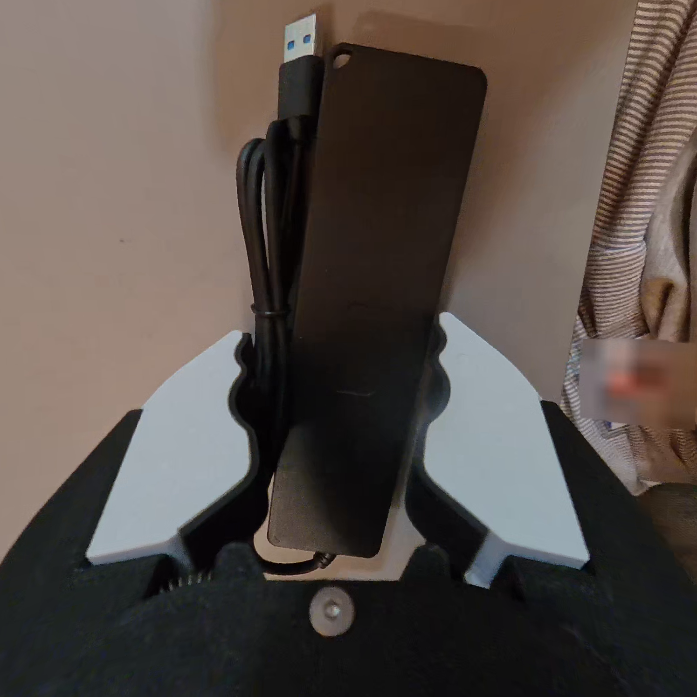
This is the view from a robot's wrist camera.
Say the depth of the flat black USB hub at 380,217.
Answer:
about 12.0cm
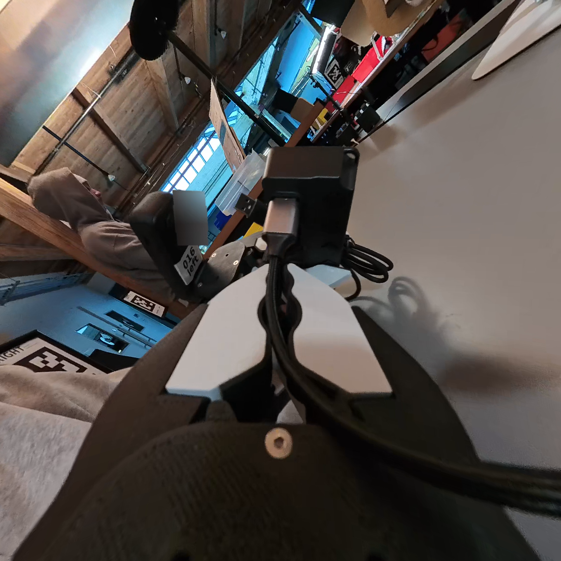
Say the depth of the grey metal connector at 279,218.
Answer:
about 12.4cm
